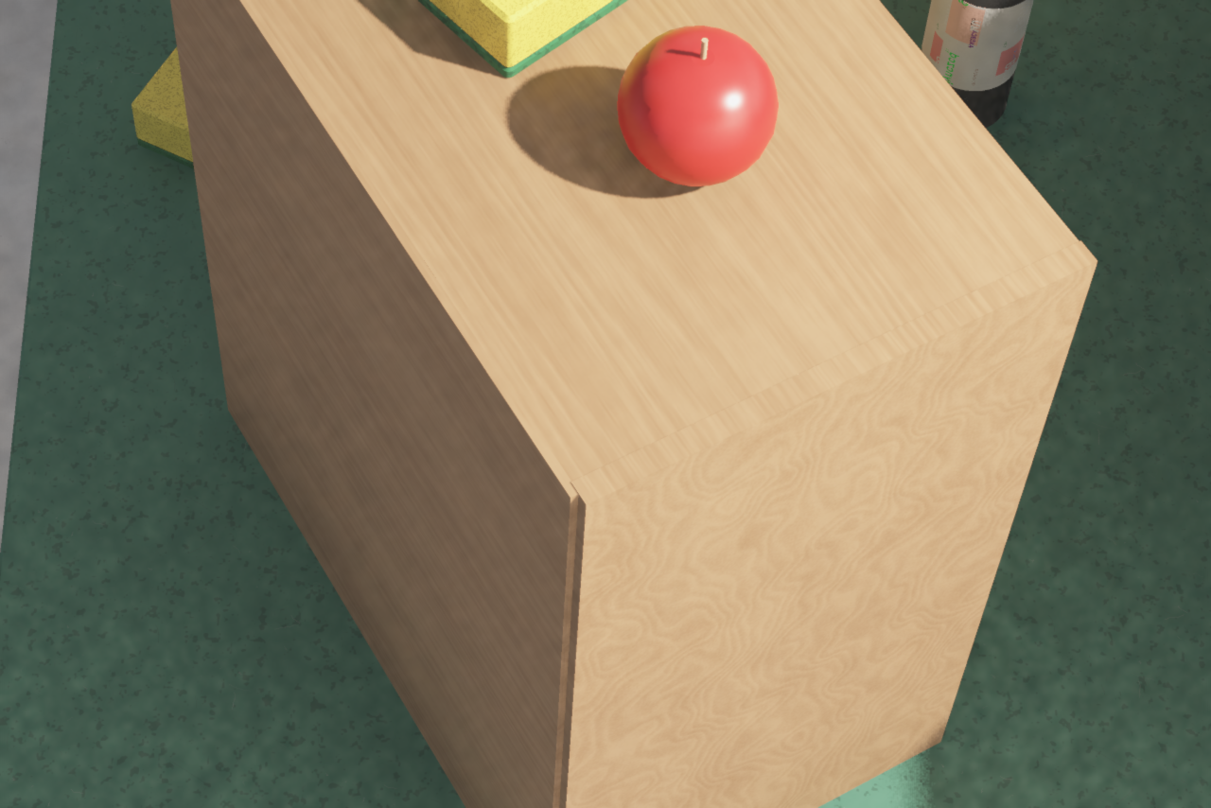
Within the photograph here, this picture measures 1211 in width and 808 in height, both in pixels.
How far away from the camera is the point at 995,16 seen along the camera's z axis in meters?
1.591

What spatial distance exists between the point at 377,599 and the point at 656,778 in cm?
20.9

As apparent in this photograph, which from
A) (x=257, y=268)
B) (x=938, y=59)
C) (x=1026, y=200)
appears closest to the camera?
(x=1026, y=200)

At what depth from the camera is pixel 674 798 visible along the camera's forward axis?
1296 millimetres

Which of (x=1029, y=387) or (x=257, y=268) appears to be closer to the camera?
(x=1029, y=387)

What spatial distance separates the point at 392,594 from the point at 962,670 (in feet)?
0.970

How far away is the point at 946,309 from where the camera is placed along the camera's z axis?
1.064 meters

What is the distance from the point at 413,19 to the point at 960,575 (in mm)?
375

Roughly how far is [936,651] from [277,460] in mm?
386

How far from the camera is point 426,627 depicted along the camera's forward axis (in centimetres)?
132.0

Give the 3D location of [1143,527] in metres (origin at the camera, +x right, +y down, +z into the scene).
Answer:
(0.307, 0.071, 1.526)

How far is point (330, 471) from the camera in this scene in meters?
1.367

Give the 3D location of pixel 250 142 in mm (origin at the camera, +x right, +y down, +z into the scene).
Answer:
(-163, -120, 1229)

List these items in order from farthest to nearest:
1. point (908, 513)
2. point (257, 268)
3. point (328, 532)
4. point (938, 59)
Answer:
1. point (938, 59)
2. point (328, 532)
3. point (257, 268)
4. point (908, 513)

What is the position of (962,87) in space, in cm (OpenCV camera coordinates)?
(22.0, -19.5, 164.6)

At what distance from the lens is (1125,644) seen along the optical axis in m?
1.483

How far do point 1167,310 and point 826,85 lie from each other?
1.800ft

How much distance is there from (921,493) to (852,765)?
27.5 cm

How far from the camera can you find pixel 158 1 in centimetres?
171.4

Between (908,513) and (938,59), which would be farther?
(938,59)

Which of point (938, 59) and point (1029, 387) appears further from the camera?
point (938, 59)

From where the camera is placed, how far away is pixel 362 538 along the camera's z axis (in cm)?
136.5

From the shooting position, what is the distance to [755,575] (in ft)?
3.748
